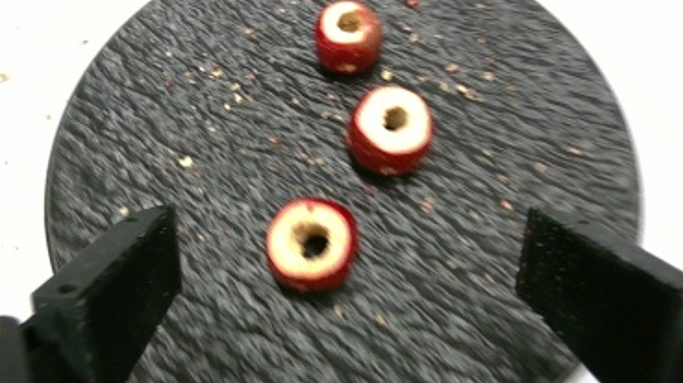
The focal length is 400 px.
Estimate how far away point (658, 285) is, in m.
0.06
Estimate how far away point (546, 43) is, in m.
0.16
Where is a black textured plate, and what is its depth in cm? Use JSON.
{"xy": [152, 111], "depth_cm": 16.6}
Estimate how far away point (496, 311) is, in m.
0.13
